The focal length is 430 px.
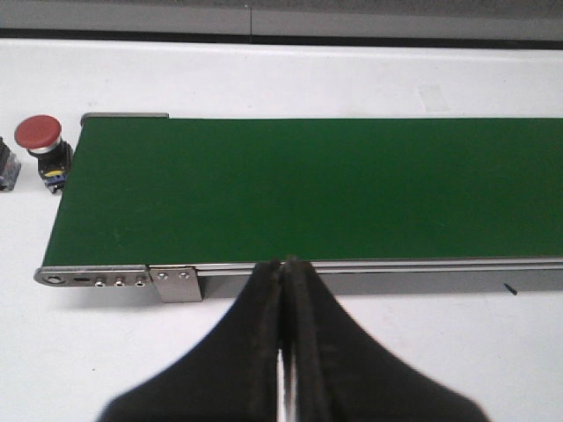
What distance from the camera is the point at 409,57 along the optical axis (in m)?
0.578

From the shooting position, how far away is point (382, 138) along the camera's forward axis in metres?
0.401

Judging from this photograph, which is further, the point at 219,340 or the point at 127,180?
the point at 127,180

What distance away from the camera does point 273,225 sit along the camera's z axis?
343 millimetres

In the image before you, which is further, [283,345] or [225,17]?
[225,17]

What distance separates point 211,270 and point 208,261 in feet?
0.044

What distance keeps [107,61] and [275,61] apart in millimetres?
211

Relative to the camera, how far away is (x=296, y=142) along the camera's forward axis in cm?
39.3

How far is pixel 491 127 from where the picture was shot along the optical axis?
416 mm

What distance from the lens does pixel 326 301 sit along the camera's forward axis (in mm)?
94

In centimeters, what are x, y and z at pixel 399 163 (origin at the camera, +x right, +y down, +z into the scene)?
(10.5, -2.5, 38.5)

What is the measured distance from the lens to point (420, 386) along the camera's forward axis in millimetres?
64

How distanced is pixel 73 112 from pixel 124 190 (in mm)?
196

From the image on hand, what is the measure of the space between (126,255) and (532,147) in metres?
0.369

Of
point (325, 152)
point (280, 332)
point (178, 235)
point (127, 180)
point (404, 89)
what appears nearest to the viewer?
point (280, 332)

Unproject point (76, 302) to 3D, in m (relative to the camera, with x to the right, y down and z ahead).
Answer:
(-0.175, 0.095, 0.370)

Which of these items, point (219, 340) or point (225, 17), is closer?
point (219, 340)

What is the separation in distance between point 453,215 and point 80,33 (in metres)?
0.509

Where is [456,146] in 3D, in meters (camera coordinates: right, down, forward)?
(0.161, -0.042, 0.400)

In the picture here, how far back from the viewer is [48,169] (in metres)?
0.399

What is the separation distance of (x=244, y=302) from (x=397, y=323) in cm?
31.4

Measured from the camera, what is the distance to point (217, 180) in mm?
365

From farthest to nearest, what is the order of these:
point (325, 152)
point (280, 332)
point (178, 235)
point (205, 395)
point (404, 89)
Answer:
point (404, 89) > point (325, 152) > point (178, 235) > point (280, 332) > point (205, 395)
